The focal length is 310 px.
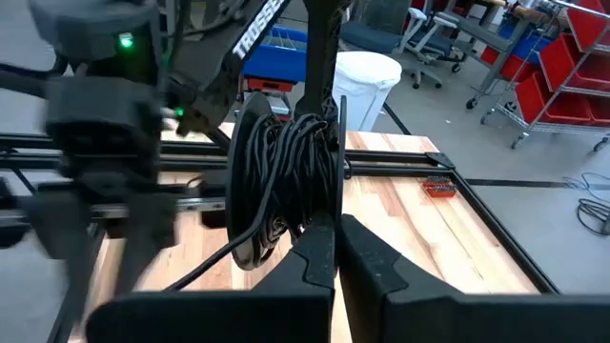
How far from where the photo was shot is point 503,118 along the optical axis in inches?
126.93

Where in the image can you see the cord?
[290, 181]

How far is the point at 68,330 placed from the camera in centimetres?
35.8

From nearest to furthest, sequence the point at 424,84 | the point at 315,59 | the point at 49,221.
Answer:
the point at 49,221 → the point at 315,59 → the point at 424,84

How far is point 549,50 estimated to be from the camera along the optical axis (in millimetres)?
2614

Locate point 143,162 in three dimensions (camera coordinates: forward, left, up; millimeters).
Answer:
(194, 103, 7)

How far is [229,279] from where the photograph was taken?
17.63 inches

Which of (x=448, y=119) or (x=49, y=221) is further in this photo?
(x=448, y=119)

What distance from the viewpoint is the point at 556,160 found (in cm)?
280.3

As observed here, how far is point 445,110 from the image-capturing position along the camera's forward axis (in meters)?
3.143

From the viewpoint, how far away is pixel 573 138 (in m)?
3.262

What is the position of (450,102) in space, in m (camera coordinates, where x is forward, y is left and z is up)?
(3.341, -1.568, 0.770)

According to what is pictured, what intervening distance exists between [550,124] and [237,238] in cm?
343.7

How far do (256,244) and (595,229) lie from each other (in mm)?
2847

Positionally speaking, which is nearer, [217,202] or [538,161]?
[217,202]

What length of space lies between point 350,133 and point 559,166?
2.865 metres

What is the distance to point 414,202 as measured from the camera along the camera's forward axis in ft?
2.205

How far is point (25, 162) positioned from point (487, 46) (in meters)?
3.993
